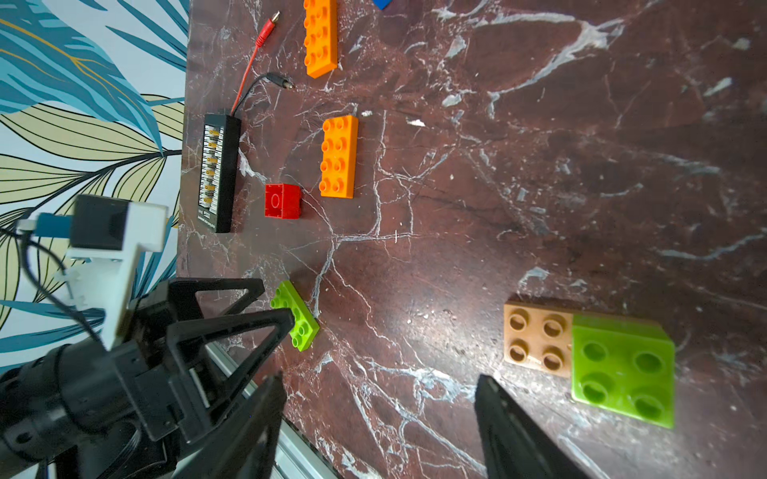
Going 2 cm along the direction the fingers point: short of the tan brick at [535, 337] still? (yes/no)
yes
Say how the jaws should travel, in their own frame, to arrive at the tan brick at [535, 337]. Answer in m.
Move the gripper 0.085 m to the right, 0.023 m down and 0.045 m forward.
